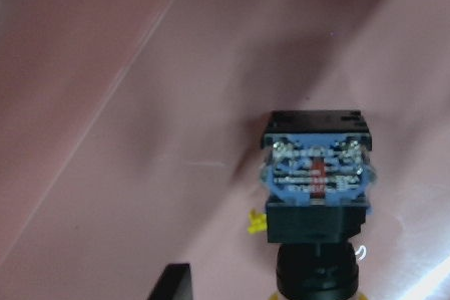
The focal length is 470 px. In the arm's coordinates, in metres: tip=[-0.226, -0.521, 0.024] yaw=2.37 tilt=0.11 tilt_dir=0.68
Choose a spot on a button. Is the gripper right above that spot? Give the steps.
Button: at (315, 202)
Spot straight below the gripper: (330, 271)
Gap right in the picture ≈ -0.005 m
Gap up in the picture ≈ 0.029 m
Picture right, in the arm's axes = (cos(yaw), sin(yaw)) = (cos(2.37), sin(2.37)) = (-0.717, 0.697)
Picture up, in the arm's axes = (-sin(yaw), cos(yaw)) = (-0.697, -0.717)
Move = gap right * picture right + gap up * picture up = -0.005 * (-0.717, 0.697) + 0.029 * (-0.697, -0.717) = (-0.017, -0.024) m
New position = tip + move = (-0.226, -0.521) + (-0.017, -0.024) = (-0.243, -0.545) m
Length of the move = sqrt((-0.017)^2 + (-0.024)^2) = 0.029 m
Lined up (within 0.02 m)? 0.029 >= 0.02, so no
